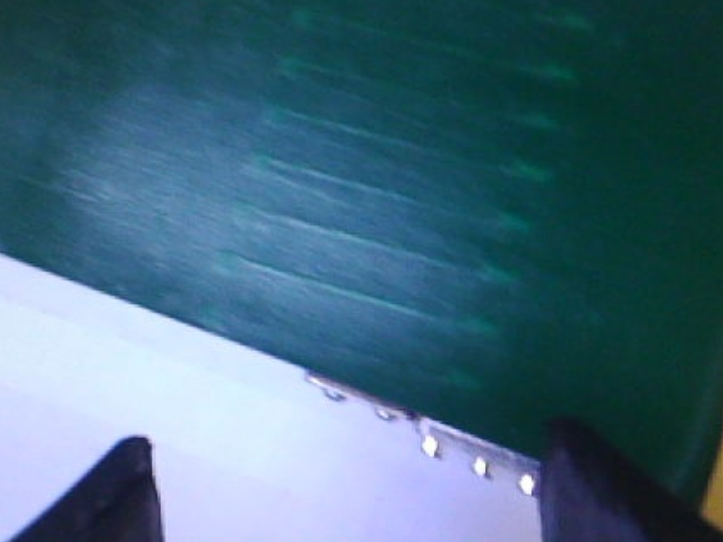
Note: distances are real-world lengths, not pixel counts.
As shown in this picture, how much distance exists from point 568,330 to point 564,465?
13.3cm

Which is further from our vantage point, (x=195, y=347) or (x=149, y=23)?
(x=195, y=347)

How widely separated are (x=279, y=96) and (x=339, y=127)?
2.0 cm

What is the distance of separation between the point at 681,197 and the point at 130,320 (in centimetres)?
19.2

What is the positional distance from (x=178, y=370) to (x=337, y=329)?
9.7cm

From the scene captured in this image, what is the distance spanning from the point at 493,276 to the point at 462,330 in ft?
0.06

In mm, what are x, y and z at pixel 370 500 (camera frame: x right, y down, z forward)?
(3, 81, 300)

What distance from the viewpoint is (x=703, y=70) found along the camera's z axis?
0.24m

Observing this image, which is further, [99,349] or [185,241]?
[99,349]

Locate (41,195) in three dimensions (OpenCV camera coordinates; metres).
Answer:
(-0.092, -0.022, 0.242)

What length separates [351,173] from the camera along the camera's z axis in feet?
0.78

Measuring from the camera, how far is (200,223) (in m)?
0.24

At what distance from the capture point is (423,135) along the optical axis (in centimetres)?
23.9

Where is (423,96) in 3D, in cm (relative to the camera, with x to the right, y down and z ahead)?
(1.7, -5.0, 24.0)

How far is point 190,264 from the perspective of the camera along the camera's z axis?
23.8 centimetres

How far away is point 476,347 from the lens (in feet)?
0.76

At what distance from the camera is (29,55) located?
0.25 metres

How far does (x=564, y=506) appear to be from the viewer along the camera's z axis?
4.15 inches

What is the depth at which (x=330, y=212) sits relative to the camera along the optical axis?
0.779 feet

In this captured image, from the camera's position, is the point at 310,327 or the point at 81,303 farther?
the point at 81,303

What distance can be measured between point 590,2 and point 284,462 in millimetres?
183
